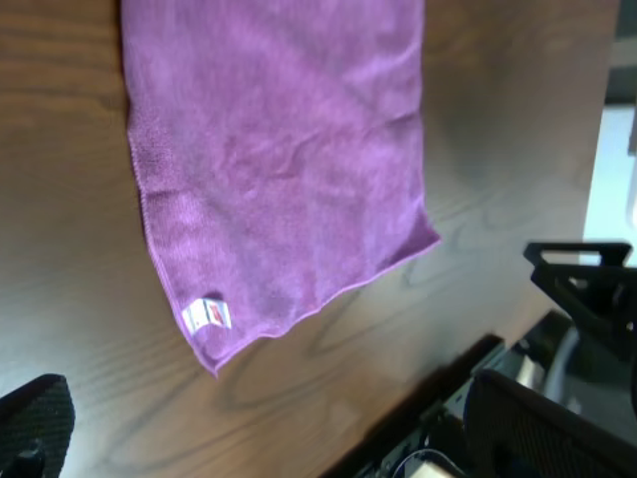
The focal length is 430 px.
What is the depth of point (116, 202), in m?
0.254
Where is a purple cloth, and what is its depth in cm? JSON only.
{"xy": [276, 126], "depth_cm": 31.4}
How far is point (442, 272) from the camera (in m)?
0.513
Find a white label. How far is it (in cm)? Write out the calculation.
Position in the image: (206, 312)
Opposite edges: (184, 319), (227, 311)
Span in the image = sqrt((227 - 184)^2 + (319 - 311)^2) = 44 px
Real span ≈ 3.1 cm
Distance from the camera = focal length * real span / span in the image = 430 * 3.1 / 44 = 30.3 cm
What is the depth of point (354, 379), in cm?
44.7
